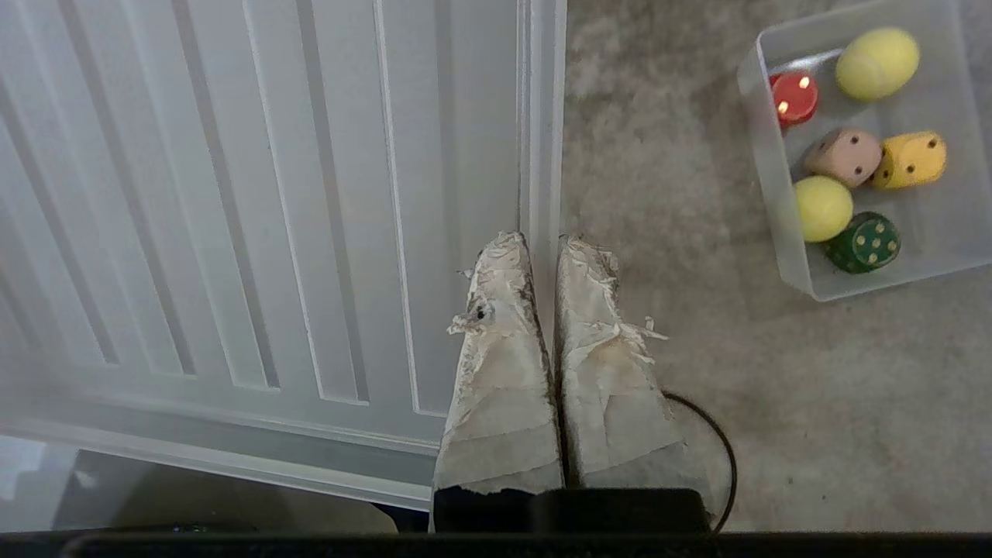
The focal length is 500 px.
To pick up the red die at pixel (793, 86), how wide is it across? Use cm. approx. 4.3 centimetres
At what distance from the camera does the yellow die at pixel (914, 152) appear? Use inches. approx. 19.1 inches
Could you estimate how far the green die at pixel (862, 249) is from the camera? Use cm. approx. 49.4 centimetres
